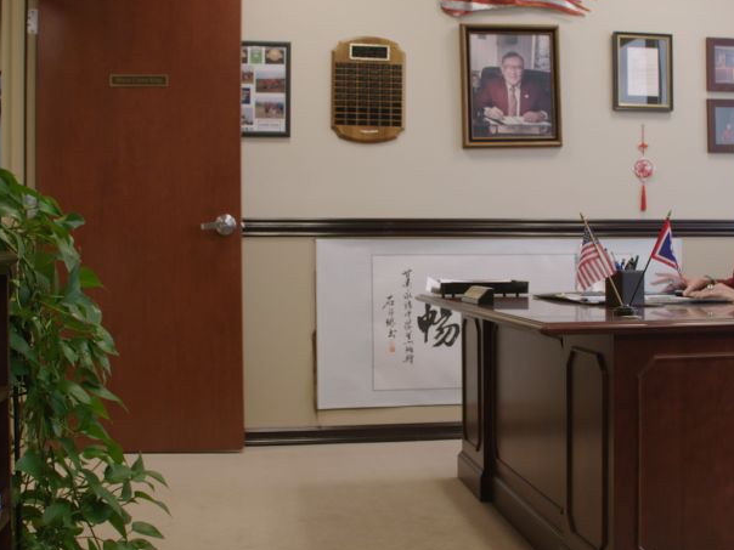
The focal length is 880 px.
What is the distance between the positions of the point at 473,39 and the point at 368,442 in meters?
1.95

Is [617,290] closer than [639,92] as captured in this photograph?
Yes

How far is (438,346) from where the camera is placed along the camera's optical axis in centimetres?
413

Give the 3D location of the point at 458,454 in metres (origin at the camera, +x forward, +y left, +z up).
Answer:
(3.56, -0.38, -0.73)

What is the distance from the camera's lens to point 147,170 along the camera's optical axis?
3933mm

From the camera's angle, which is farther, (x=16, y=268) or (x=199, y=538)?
(x=199, y=538)

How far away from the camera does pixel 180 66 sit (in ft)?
12.9

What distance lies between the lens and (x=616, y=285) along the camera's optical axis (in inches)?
86.4

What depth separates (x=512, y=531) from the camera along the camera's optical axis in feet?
8.86

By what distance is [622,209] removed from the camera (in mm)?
4234

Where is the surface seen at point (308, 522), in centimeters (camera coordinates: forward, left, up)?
(286, 19, -80)

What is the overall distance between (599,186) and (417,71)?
1044 millimetres

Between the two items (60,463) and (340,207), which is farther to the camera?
(340,207)

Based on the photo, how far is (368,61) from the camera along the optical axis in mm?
4077

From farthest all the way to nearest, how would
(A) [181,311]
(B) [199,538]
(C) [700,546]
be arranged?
(A) [181,311] → (B) [199,538] → (C) [700,546]

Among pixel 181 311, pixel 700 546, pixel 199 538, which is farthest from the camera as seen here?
pixel 181 311

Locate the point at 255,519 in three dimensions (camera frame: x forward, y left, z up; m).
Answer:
(2.91, 0.36, -0.80)

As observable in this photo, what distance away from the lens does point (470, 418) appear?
3277 mm

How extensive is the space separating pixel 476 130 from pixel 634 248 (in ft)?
3.19

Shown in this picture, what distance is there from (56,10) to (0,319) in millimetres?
2478

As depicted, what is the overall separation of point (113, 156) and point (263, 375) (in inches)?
46.4

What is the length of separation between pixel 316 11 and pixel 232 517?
2331 mm

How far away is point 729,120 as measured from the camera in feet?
14.0
